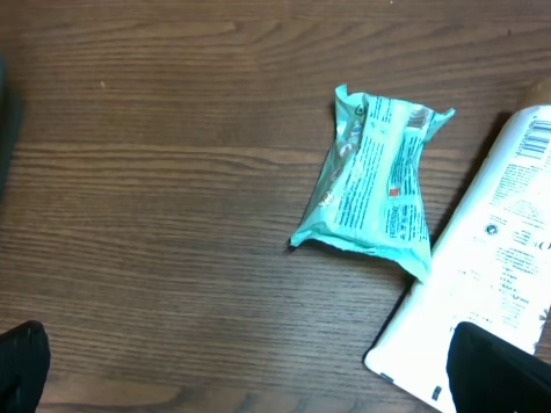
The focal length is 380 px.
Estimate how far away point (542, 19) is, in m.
0.298
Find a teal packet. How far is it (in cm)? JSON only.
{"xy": [363, 218], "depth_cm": 21.8}
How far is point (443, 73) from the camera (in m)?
0.285
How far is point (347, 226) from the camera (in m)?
0.218
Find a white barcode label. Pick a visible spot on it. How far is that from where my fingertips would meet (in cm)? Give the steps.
Where the fingertips would meet: pixel (239, 343), depth ≈ 9.5 cm
White barcode label: pixel (541, 129), depth ≈ 21.5 cm
Ahead = object depth - fingertip depth = 21.5 - 9.5 = 12.0 cm
Right of the fingertips ≈ 17.3 cm
Down from the fingertips ≈ -8.1 cm
Straight-line distance = sqrt(ahead^2 + right^2 + down^2) = sqrt(12.0^2 + 17.3^2 + (-8.1)^2) = 22.6 cm
